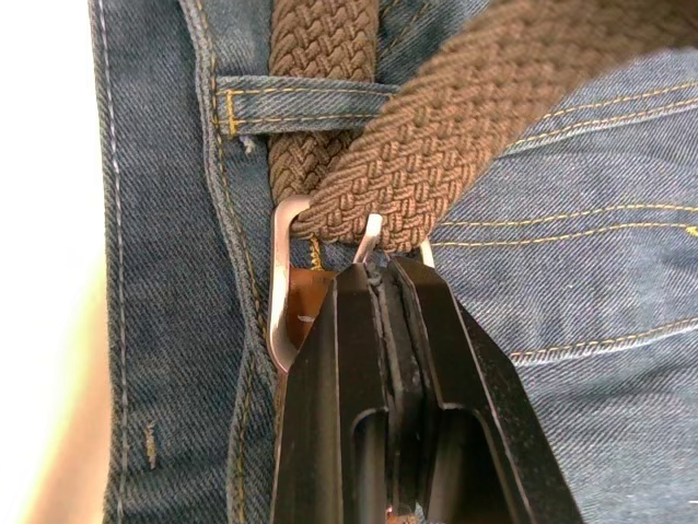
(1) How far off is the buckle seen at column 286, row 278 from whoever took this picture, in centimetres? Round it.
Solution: approximately 10 centimetres
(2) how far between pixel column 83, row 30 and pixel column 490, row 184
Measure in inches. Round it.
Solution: approximately 5 inches
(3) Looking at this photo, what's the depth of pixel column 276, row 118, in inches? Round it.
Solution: approximately 4 inches
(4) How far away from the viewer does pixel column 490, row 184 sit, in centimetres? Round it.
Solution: approximately 13 centimetres
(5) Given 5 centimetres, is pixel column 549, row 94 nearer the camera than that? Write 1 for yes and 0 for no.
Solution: 0
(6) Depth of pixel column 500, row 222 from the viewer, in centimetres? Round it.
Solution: approximately 13 centimetres
